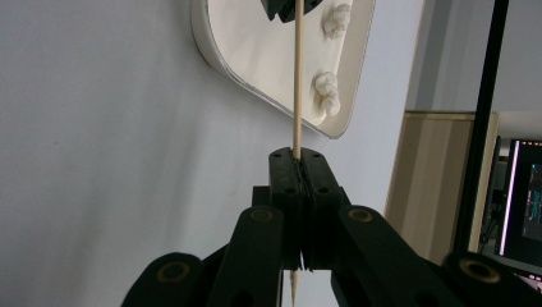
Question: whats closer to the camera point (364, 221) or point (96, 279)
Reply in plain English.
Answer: I'd say point (364, 221).

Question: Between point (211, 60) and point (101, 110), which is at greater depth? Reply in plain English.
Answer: I'd go with point (211, 60).

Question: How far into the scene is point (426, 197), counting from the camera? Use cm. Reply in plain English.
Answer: Depth: 126.3 cm.

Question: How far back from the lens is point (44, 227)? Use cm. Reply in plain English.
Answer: Point (44, 227) sits about 8.5 cm away.

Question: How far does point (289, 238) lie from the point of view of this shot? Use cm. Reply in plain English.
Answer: I'd estimate 7.8 cm.

